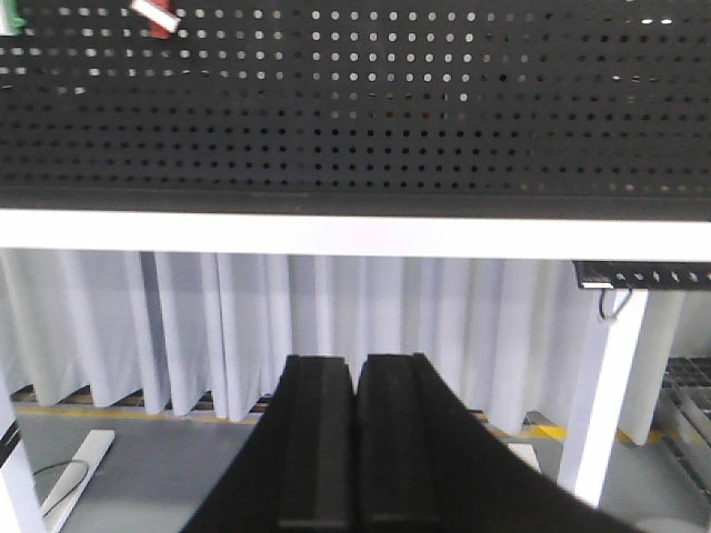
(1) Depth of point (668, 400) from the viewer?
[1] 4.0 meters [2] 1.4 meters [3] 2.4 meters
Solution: [2]
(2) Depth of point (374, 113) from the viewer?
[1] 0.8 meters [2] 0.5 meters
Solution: [2]
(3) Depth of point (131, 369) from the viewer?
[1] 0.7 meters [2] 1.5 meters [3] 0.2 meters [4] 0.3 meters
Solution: [2]
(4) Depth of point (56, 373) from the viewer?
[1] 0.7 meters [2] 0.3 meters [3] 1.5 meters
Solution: [3]
